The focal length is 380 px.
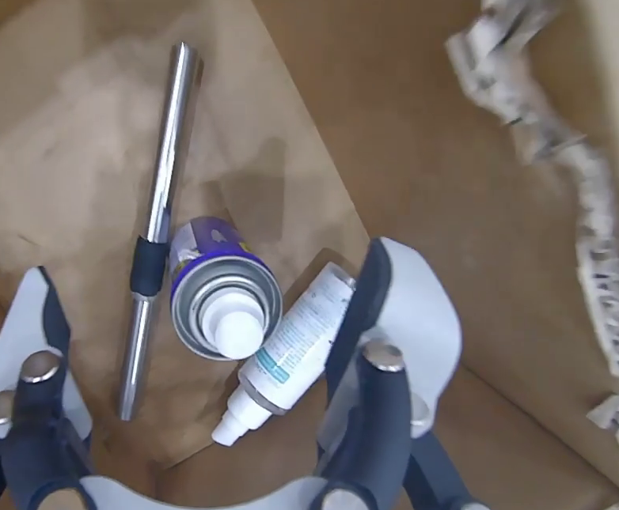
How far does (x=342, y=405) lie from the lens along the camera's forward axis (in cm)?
8.4

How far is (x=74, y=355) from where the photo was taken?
0.222 m

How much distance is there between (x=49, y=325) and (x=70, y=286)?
0.146 meters

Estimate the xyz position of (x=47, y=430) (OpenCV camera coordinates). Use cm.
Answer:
(-4.9, 3.4, 6.5)

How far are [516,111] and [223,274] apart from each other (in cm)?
10.2

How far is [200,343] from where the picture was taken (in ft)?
0.478

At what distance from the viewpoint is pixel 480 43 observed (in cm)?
9.4

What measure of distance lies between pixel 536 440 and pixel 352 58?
186 millimetres

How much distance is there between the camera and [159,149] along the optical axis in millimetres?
189

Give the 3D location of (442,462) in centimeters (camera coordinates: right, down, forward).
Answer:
(2.7, 4.4, 8.9)

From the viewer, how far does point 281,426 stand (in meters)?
0.260

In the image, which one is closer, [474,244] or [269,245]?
[474,244]

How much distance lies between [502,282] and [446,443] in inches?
3.95

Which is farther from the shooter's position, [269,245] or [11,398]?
[269,245]

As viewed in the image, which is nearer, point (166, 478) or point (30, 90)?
point (30, 90)

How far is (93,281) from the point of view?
0.211 metres

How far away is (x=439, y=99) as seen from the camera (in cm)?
12.5
